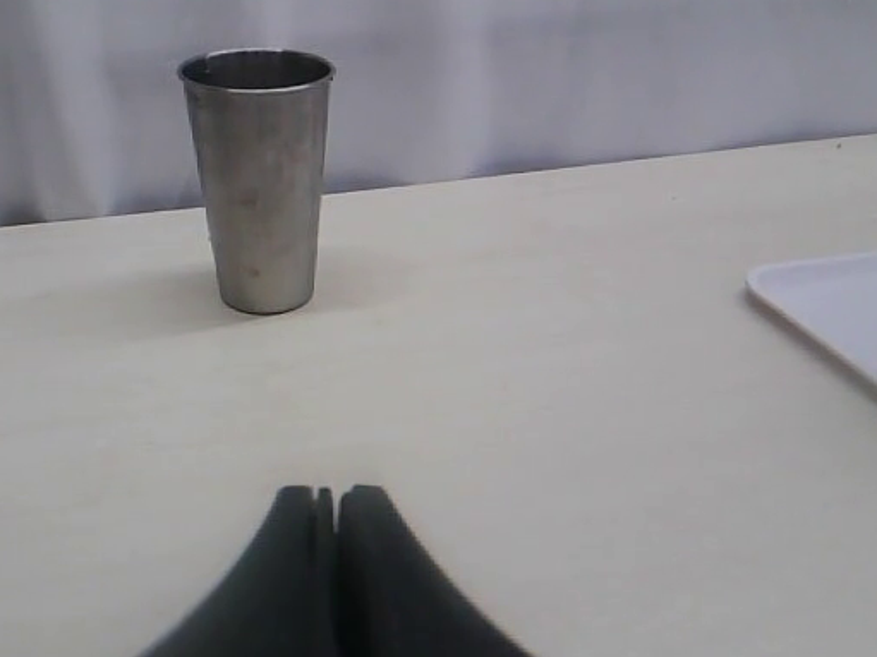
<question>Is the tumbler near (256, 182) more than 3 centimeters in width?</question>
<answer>Yes</answer>
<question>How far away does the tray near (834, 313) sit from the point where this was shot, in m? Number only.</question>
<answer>0.523</answer>
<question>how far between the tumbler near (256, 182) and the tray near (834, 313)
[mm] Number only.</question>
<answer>360</answer>
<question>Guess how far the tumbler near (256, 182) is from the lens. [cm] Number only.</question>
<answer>47.0</answer>
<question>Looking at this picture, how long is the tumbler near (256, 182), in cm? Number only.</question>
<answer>16.0</answer>
